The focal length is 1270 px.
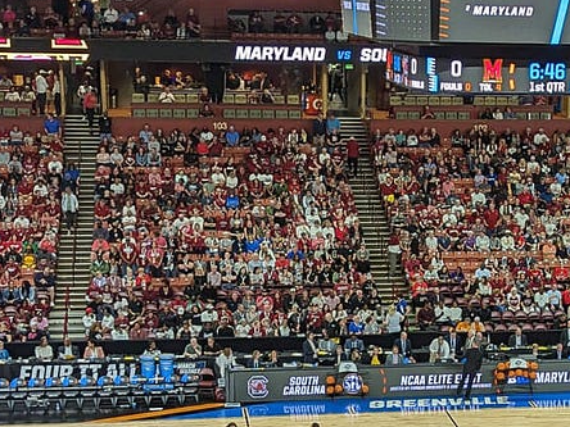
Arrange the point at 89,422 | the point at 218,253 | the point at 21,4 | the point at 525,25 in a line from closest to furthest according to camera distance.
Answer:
1. the point at 525,25
2. the point at 89,422
3. the point at 218,253
4. the point at 21,4

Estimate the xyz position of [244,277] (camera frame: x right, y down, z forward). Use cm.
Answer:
(-94, 156, 3119)

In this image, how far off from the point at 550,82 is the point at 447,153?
17.3 metres

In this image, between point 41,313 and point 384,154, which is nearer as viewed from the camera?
point 41,313

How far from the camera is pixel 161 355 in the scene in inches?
1090

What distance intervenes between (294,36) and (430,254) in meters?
8.40

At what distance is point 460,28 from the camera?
1914 centimetres

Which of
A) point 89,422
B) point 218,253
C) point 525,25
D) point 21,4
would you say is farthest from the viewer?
point 21,4

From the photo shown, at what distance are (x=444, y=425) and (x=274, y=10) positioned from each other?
61.0 feet

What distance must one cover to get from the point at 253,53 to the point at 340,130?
3.89 m

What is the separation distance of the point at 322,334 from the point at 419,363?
107 inches

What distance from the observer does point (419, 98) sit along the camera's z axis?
4135 centimetres

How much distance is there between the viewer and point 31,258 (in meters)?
31.8

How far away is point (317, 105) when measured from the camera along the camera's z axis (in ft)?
133

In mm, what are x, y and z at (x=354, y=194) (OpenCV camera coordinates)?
(2023, -550, 36206)

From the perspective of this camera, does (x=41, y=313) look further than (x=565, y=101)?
No

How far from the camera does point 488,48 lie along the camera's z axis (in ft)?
64.4

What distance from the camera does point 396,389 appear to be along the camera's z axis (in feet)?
89.0

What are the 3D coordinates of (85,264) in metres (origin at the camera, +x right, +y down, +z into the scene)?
(-4.98, 1.31, 33.15)

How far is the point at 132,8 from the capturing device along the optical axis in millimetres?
40860

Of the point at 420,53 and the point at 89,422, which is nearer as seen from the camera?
the point at 420,53

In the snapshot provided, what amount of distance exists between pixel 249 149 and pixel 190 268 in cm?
664

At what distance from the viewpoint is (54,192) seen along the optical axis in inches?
1382
